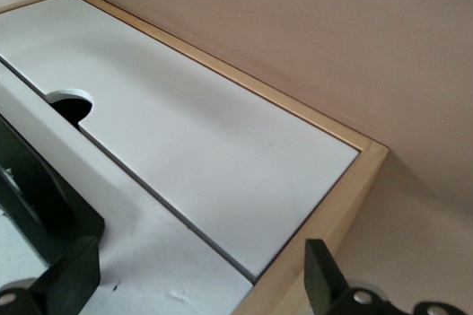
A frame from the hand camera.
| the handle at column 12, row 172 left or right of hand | left |
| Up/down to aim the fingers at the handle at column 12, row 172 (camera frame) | up |
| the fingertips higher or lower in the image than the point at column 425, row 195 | lower |
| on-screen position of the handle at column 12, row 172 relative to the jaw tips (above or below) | above |
